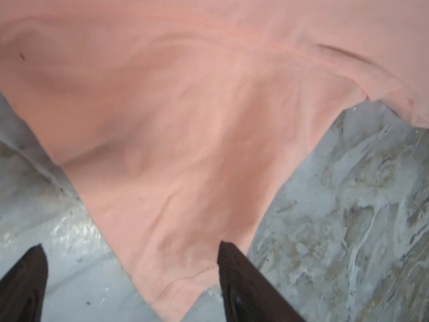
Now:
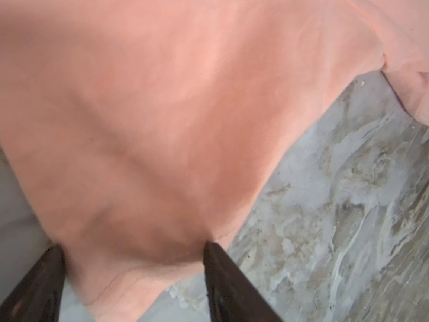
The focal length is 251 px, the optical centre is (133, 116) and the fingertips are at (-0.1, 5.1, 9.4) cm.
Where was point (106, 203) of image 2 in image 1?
[156, 240]
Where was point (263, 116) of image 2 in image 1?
[256, 170]
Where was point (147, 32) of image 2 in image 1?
[169, 124]
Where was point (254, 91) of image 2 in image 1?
[249, 150]
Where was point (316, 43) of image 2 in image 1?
[296, 103]
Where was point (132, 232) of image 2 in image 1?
[174, 257]
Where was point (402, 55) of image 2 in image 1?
[381, 88]
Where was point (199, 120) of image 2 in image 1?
[212, 176]
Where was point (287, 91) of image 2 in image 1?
[273, 148]
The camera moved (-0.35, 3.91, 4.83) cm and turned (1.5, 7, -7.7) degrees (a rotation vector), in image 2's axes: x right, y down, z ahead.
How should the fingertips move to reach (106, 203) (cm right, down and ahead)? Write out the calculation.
Same point in image 1: (156, 240)
Lens distortion: small, but non-square pixels can throw off triangulation
Estimated depth ≈ 9.7 cm
Right of the camera ≈ -1.0 cm
Down from the camera ≈ 3.1 cm
Offset = (right, down, depth) - fingertips = (-1.0, 3.1, 9.7) - (-0.1, 5.1, 9.4) = (-0.9, -2.0, 0.3) cm
Between the fingers? maybe
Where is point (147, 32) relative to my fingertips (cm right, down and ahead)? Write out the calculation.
Same point in image 1: (169, 124)
Lens distortion: small
Without the rotation = (169, 124) rotated by (-1.5, -7, 7.7) degrees = (136, 133)
Shift in y = 133 - 32 = 101 px
Pixels from centre = 133 - 116 = 17 px
Depth = (focal length × move down - pixels from centre × move ahead) / shift = (251 × 3.91 - 17 × 4.83) / 101 = (981.41 - 82.11) / 101 = 899.3 / 101 = 8.9 cm
Right of the camera ≈ 0.5 cm
Down from the camera ≈ -2.8 cm
Offset = (right, down, depth) - fingertips = (0.5, -2.8, 8.9) - (-0.1, 5.1, 9.4) = (0.6, -7.9, -0.5) cm
Between the fingers? no
